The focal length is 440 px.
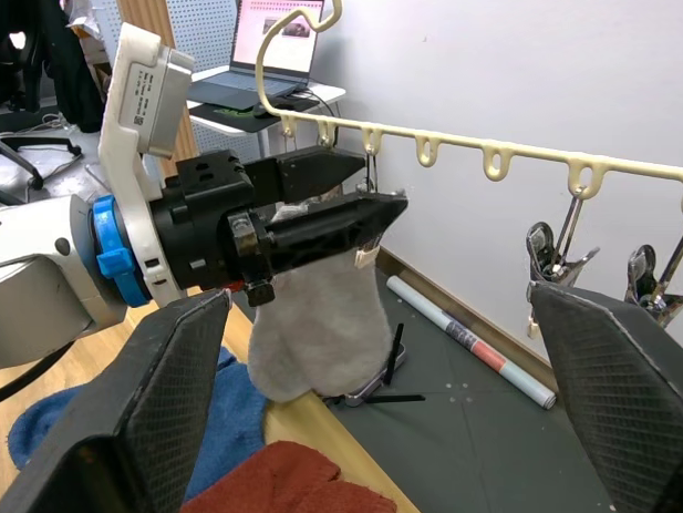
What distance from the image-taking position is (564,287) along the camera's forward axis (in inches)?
3.80

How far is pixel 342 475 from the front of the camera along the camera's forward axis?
0.330 meters

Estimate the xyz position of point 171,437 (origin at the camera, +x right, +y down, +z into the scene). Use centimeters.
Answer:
(-2.8, 2.9, 7.0)

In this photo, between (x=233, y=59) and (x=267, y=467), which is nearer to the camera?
(x=267, y=467)

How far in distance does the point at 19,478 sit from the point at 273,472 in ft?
1.004

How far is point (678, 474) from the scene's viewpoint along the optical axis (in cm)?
6.0

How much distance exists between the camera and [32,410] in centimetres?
35.7

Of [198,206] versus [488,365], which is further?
[488,365]

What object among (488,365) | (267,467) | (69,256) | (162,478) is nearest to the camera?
(162,478)

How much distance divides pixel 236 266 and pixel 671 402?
0.161m

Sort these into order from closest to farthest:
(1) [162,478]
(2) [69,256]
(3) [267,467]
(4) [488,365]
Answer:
(1) [162,478] < (2) [69,256] < (3) [267,467] < (4) [488,365]

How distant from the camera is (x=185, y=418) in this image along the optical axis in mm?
76

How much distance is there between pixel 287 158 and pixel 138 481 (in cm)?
18.5

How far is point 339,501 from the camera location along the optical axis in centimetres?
30.8

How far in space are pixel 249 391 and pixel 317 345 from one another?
0.091 m

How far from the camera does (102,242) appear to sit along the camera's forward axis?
0.179 meters

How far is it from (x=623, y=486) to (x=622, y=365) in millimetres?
20

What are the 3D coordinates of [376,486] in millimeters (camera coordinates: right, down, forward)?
(27, 172, 322)

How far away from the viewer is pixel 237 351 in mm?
432

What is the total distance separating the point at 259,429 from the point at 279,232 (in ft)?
0.773

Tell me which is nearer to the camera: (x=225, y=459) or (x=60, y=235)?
(x=60, y=235)

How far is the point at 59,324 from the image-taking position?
0.173 m

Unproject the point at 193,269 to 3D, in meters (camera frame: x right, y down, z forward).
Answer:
(-0.063, 0.006, 0.186)
